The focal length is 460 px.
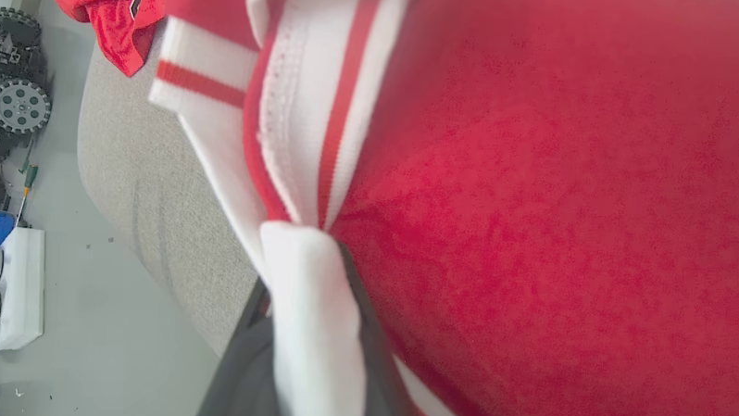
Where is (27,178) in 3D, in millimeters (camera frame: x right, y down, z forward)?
(-1211, -99, 1459)

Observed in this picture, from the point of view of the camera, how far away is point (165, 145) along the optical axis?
300 millimetres

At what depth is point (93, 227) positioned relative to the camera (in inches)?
45.32

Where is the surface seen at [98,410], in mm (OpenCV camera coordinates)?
(-648, 492, 1045)

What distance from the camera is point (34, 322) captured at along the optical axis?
3.970ft

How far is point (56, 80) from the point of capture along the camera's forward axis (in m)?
1.442

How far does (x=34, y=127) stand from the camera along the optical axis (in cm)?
148.6

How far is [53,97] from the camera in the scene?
1.450 m

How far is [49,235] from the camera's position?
1.347m

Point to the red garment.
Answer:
(634, 215)

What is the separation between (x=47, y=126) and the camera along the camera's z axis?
1.461 m
